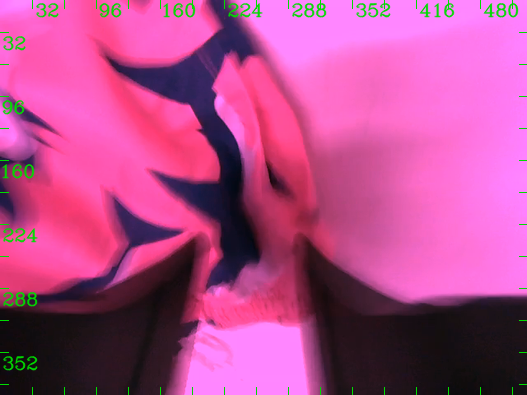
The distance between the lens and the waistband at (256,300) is 178 millimetres.
